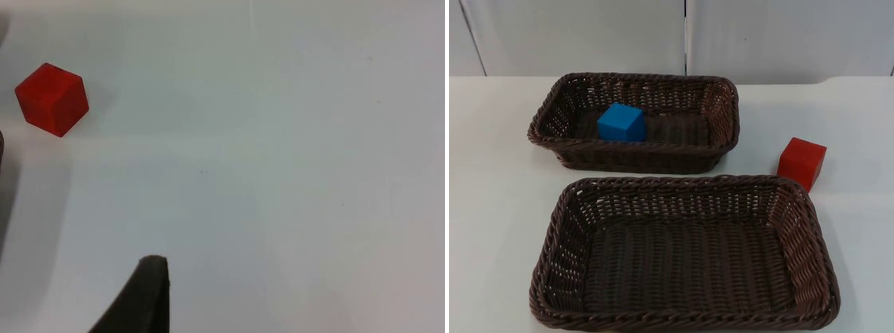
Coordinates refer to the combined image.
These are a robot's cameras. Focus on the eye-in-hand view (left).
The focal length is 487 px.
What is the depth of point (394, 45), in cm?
61.1
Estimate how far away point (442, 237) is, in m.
0.44
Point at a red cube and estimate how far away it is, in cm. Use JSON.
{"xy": [51, 98], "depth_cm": 49.4}
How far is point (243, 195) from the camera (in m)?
0.47
